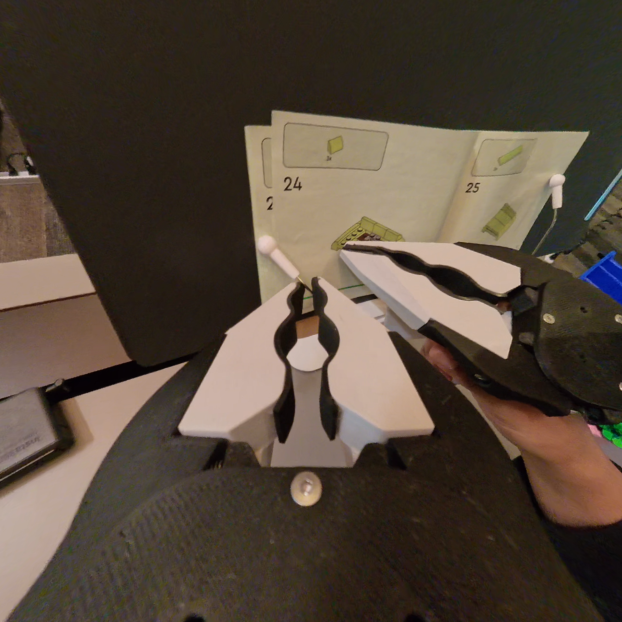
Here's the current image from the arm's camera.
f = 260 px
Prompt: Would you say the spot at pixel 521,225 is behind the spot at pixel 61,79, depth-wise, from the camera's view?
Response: yes

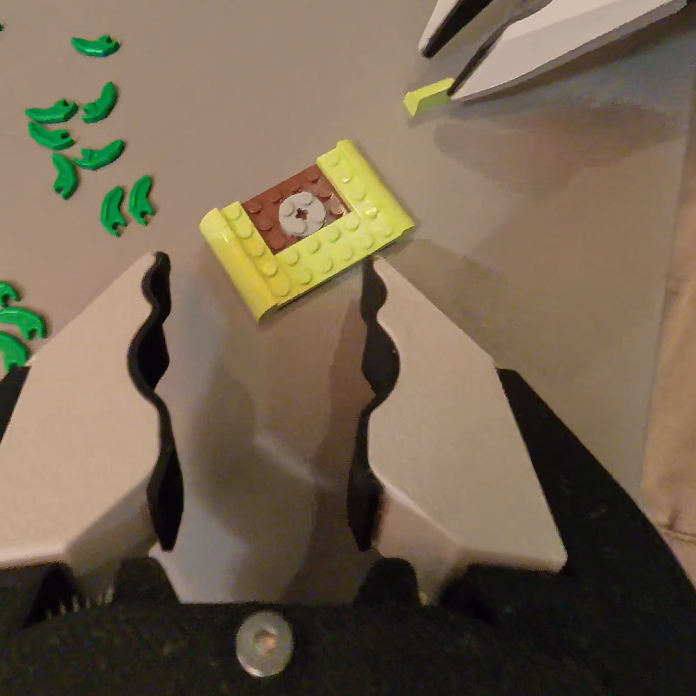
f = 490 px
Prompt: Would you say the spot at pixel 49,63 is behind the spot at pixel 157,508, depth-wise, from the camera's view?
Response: yes

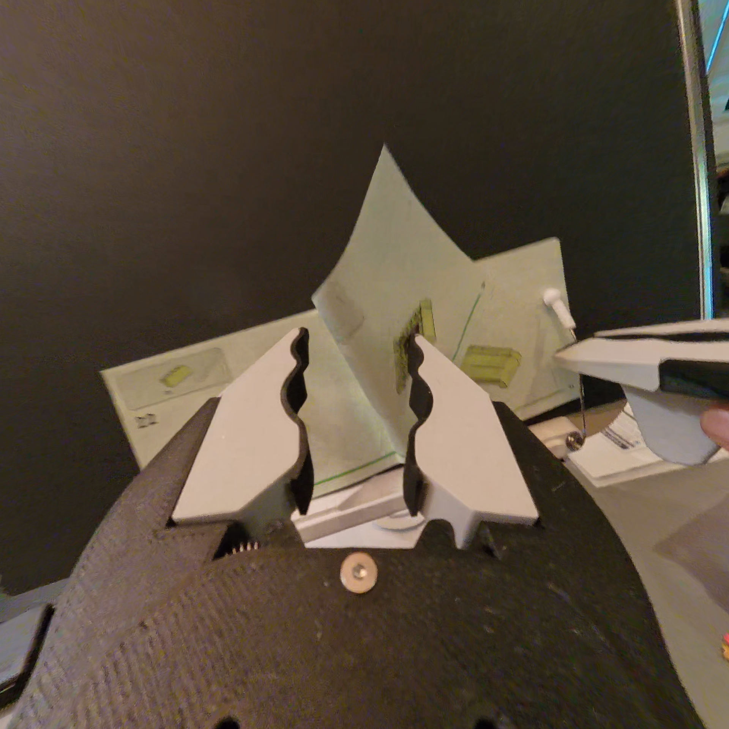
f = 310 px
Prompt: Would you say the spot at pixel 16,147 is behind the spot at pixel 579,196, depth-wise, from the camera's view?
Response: no

